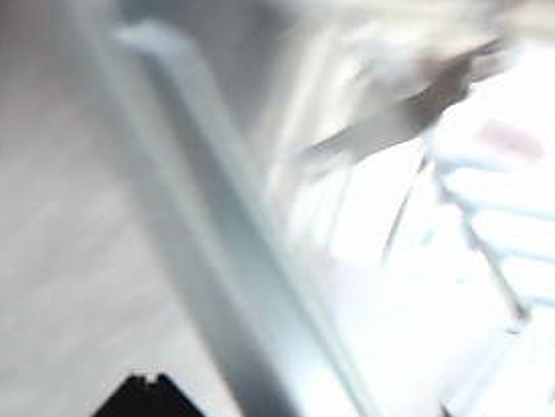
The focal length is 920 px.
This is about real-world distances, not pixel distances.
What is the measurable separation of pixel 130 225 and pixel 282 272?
0.19 metres

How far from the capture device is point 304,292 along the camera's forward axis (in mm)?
153

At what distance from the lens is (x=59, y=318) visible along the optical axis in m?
0.29

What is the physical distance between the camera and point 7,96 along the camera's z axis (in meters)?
0.24

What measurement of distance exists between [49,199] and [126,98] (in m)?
0.14

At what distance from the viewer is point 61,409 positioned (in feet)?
1.01

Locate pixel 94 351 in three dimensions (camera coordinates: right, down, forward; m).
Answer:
(-0.065, 0.051, 0.322)

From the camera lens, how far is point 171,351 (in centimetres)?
39.0

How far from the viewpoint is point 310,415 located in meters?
0.14

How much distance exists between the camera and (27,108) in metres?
0.25

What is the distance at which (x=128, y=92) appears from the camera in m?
0.15

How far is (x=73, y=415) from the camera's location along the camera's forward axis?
31.9 centimetres

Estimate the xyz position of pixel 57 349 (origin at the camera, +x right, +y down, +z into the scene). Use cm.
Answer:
(-7.2, 4.7, 29.7)

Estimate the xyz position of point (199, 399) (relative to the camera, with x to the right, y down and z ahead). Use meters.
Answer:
(-0.036, 0.090, 0.430)
